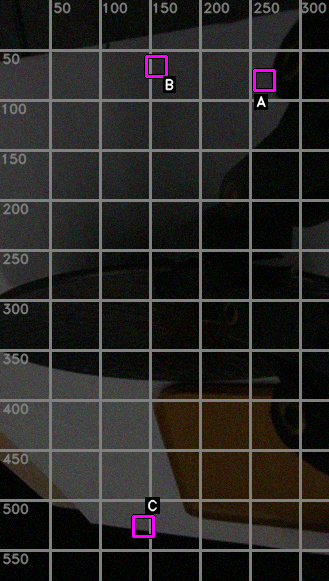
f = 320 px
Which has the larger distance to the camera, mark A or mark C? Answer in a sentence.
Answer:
As for mark A and mark C, the farther away is mark C.
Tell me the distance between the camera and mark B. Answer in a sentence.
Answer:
As far as I can tell, mark B is 13.7 cm from the camera.
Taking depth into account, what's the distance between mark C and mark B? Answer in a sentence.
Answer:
In the real scene, mark C and mark B are separated by 78.2 cm, point to point.
